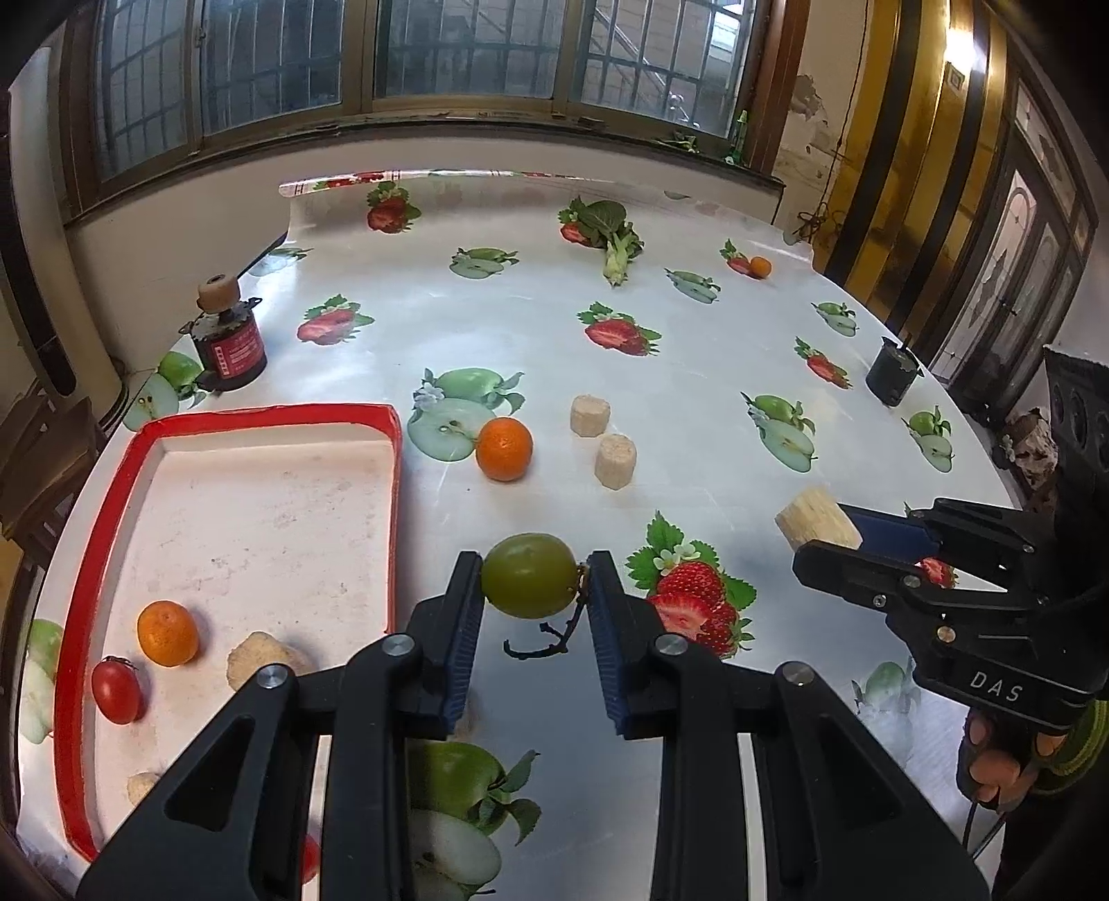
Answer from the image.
<question>Does the black cup appear somewhere other than left of the photo's centre?
(1) yes
(2) no</question>
<answer>(1) yes</answer>
<question>Consider two claims. First: the black cup is farther from the lens than the small orange near [761, 267]. Second: the small orange near [761, 267] is farther from the lens than the black cup. Which one is correct, the first claim or the second claim?
(1) the second claim
(2) the first claim</question>
<answer>(1) the second claim</answer>
<question>Scanning this image left to right, as in English, would you reach the black cup after or before the centre?
(1) after
(2) before</question>
<answer>(1) after</answer>
<question>If the image were mirrored left-to-right, which side would the cork lid be on relative to the green grape near [531, 576], right or left?
(1) right
(2) left</question>
<answer>(1) right</answer>
<question>Is the cork lid closest to the left or right edge of the photo?
(1) right
(2) left</question>
<answer>(2) left</answer>
<question>Were the photo printed and hung upside down on a wall, which of the cork lid or the green grape near [531, 576] would be seen nearer the ceiling?
(1) the green grape
(2) the cork lid</question>
<answer>(1) the green grape</answer>
